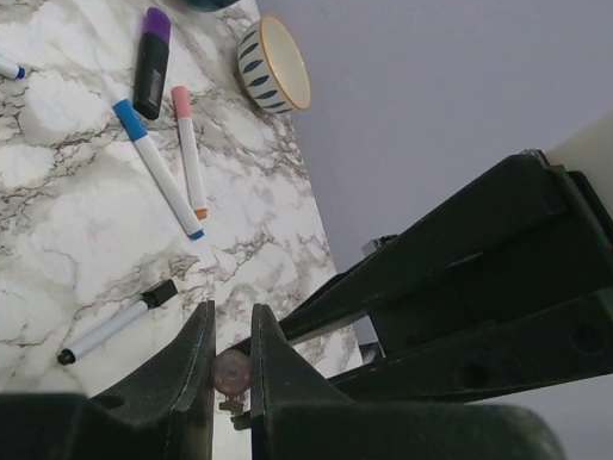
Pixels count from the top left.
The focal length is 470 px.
(1) Distance from camera: which is greater, the purple marker at x=156, y=26 or the black cap at x=154, y=297? Return JSON.
Solution: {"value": "purple marker"}
(2) Jaw opening for the purple marker at x=156, y=26 in mm? Return JSON.
Solution: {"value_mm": 25}
(3) From the blue cap at x=136, y=130, how far is the black cap at x=154, y=297 in mm? Return JSON.
Solution: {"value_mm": 129}
(4) Give me the depth of the blue cap at x=136, y=130. Answer in mm. Return JSON.
Solution: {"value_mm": 355}
